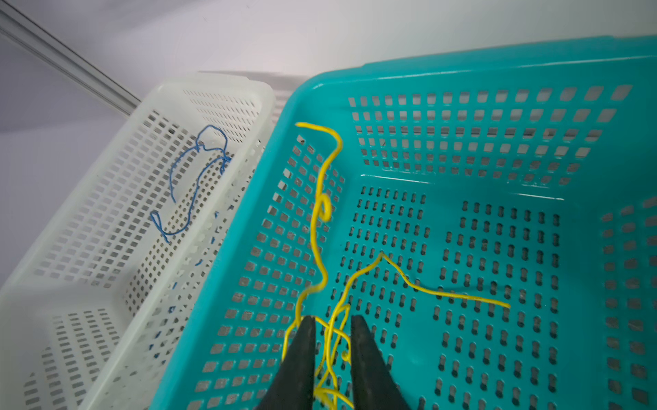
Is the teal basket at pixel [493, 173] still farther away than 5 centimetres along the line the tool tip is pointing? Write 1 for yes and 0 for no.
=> 1
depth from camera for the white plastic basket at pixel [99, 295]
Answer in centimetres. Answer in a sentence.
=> That's 32.2 centimetres.
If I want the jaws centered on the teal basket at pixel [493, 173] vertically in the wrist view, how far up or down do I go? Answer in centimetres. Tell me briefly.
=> 1.8 centimetres up relative to the gripper axis.
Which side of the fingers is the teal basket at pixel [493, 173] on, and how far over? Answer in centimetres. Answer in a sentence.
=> It comes to 13.6 centimetres to the right.
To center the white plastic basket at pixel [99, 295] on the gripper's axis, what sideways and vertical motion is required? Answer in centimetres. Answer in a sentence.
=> The gripper should go 32.3 centimetres to the left and 17.3 centimetres down.
